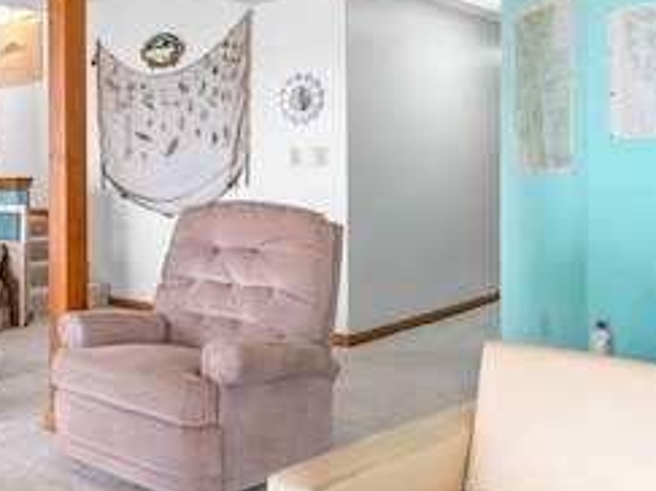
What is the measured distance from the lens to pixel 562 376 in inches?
80.3

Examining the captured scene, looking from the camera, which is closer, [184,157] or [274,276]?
[274,276]

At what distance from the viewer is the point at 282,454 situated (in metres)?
3.00

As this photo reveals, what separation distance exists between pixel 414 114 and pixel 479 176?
3.89 feet

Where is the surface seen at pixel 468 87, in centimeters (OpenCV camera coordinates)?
(106, -128, 686)

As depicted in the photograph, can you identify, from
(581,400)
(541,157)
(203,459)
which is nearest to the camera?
(581,400)

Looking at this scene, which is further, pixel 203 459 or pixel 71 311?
pixel 71 311

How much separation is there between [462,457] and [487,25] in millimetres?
5604

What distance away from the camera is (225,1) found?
5814 mm

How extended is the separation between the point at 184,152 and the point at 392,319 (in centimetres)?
190

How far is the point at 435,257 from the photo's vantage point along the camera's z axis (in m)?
6.50

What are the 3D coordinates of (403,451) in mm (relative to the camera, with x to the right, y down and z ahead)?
(147, 458, 1967)

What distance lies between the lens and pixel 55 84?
11.3 feet

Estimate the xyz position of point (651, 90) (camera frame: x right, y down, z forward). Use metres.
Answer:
(1.36, -0.70, 3.97)

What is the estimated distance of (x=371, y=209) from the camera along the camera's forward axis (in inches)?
224

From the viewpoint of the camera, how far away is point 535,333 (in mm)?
4652

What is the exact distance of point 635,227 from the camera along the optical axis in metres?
4.07

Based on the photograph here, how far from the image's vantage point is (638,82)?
4.00m

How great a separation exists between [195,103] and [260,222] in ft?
9.43

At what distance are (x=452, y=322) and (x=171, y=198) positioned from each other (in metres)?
2.27

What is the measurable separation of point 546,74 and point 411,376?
1.79 metres

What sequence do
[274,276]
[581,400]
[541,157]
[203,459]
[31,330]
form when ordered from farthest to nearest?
[31,330], [541,157], [274,276], [203,459], [581,400]

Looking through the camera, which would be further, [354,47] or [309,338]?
[354,47]
